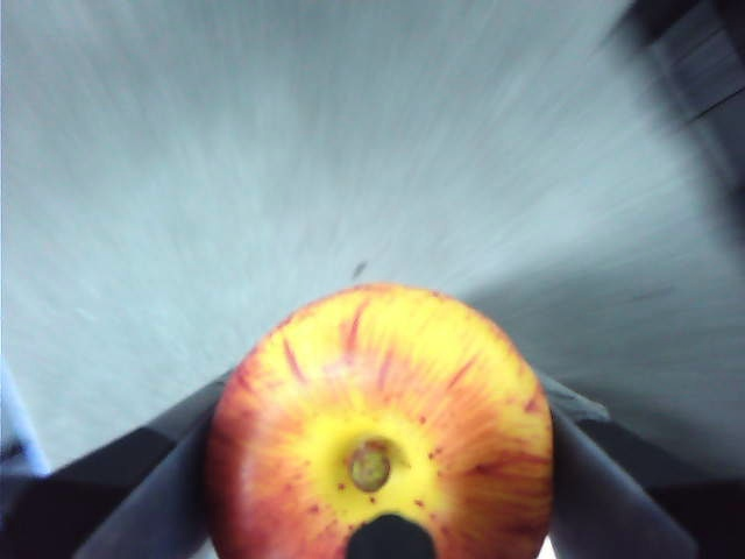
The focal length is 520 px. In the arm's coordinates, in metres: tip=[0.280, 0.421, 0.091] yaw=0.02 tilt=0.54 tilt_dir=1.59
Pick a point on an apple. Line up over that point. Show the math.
Apple: at (377, 424)
Going straight down, the gripper lands at: (381, 379)
Gap right in the image: about -0.001 m
Gap up in the image: about -0.007 m
Image right, in the arm's axes = (cos(yaw), sin(yaw)) = (cos(0.02), sin(0.02)) = (1.000, 0.020)
Image up, in the arm's axes = (-sin(yaw), cos(yaw)) = (-0.020, 1.000)
Move = gap right * image right + gap up * image up = -0.001 * (1.000, 0.020) + (-0.007) * (-0.020, 1.000) = (-0.001, -0.007) m
Target = tip + move = (0.280, 0.421) + (-0.001, -0.007) = (0.279, 0.414) m
Distance to move = sqrt((-0.001)^2 + (-0.007)^2) = 0.007 m
Lined up already (within 0.02 m)? 0.007 < 0.02, so yes
